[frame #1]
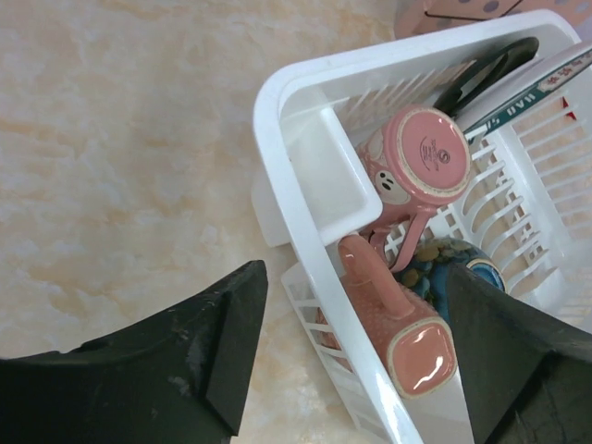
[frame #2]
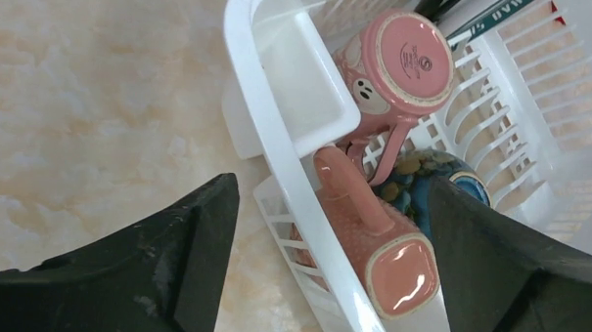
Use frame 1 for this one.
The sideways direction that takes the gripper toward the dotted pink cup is right.
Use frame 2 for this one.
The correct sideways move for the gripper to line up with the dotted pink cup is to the right.
